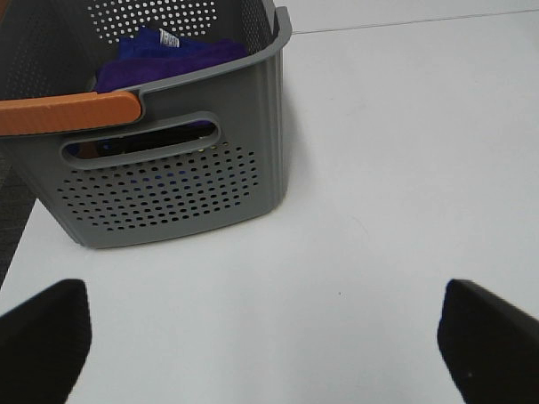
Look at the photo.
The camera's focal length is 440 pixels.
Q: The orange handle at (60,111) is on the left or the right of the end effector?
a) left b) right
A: a)
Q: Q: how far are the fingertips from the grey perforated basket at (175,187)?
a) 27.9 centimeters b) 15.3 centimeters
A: a)
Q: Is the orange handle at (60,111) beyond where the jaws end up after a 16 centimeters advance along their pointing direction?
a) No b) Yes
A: b)
